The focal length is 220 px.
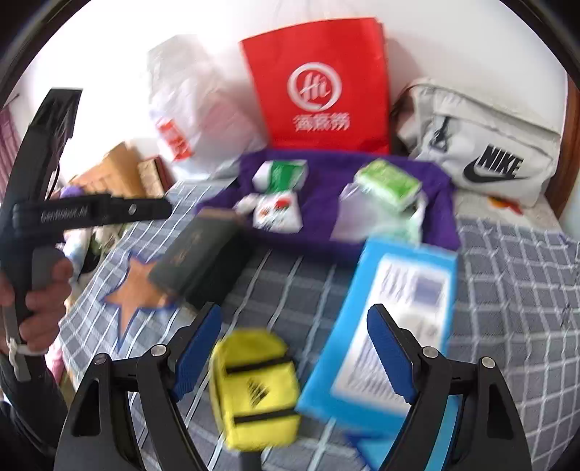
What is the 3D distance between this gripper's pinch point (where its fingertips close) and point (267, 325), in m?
0.107

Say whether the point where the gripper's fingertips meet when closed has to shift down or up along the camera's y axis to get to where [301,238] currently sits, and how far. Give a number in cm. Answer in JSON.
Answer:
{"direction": "up", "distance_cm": 4.5}

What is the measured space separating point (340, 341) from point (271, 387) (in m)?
0.076

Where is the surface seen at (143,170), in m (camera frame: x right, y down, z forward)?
(-0.632, -0.318, 0.736)

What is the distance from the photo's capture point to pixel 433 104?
0.819 ft

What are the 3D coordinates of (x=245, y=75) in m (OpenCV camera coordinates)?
(-0.116, -0.403, 0.402)

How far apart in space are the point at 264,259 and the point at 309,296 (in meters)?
0.080

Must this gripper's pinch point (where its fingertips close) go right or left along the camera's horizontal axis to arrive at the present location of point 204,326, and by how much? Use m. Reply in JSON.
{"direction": "left", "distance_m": 0.040}

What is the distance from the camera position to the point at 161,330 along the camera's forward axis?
236mm

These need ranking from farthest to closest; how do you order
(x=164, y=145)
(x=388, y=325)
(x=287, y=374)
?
1. (x=164, y=145)
2. (x=287, y=374)
3. (x=388, y=325)

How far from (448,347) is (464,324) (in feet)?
0.109

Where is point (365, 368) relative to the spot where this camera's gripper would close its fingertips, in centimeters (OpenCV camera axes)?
(4.6, 4.4, -0.2)

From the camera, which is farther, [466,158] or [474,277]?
[466,158]

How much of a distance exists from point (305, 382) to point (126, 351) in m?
0.244

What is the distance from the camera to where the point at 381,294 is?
0.158m

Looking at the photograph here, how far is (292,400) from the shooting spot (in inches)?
5.89

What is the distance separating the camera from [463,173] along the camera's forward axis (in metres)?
0.275

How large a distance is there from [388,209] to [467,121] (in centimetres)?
21.7

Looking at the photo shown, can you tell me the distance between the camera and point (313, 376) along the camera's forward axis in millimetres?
132

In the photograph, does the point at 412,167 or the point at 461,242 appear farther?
the point at 412,167

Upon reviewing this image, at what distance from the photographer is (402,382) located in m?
0.064

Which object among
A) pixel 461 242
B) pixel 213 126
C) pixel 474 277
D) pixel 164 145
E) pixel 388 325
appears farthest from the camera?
pixel 164 145

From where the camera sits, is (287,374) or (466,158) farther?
(466,158)

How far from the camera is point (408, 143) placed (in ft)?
1.061

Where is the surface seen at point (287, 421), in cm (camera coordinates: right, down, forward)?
(-0.6, 13.7, 13.6)

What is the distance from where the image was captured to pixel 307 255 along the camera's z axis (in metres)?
0.263

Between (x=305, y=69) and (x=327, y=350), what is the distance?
0.376 metres
